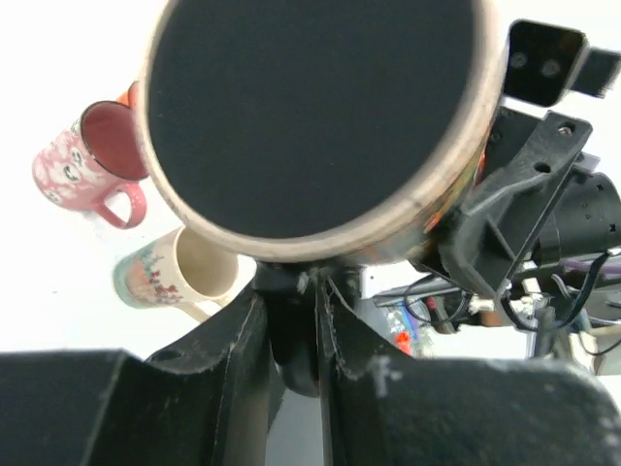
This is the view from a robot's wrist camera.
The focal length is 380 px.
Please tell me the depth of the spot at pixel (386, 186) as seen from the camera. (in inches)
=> About 3.6 inches
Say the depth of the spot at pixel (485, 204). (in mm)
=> About 147 millimetres
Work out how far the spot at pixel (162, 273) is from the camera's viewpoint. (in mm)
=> About 402 millimetres
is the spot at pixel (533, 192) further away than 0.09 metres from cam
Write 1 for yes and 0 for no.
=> 1
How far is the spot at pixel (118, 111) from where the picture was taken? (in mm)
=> About 406 millimetres
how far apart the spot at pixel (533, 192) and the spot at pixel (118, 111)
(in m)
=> About 0.399 metres
